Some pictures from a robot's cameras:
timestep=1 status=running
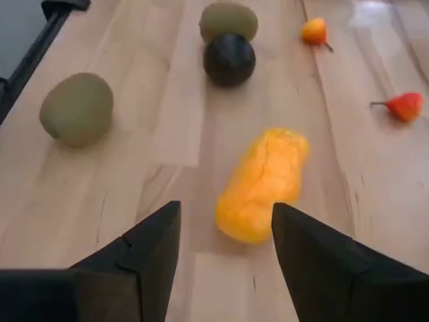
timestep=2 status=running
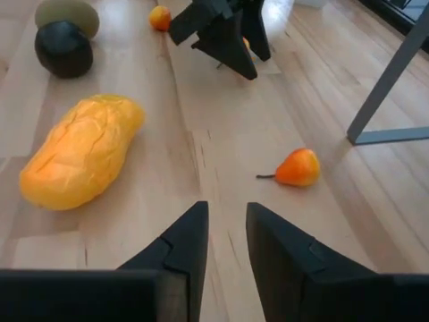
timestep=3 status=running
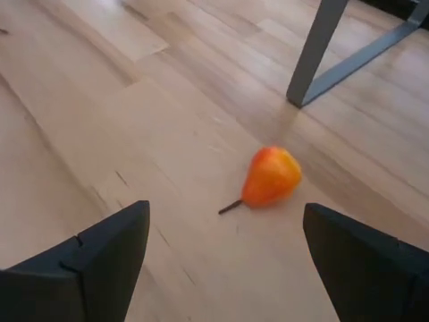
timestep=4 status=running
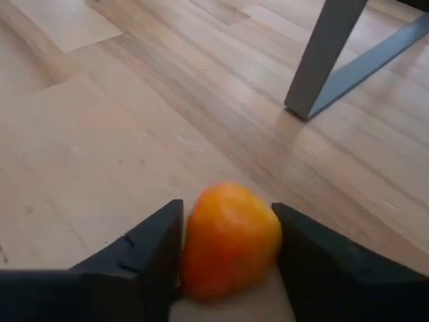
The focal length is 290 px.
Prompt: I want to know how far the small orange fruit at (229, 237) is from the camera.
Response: Approximately 8 cm

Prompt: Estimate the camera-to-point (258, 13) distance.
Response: Approximately 24 cm

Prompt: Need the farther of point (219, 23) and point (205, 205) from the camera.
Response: Point (219, 23)

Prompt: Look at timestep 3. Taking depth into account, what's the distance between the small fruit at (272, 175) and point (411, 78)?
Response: Approximately 21 cm

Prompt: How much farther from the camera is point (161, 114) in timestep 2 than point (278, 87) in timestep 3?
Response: 5 cm

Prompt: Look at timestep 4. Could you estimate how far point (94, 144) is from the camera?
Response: Approximately 13 cm

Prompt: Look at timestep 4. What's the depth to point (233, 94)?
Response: Approximately 17 cm

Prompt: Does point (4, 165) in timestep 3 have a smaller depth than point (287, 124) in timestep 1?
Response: Yes

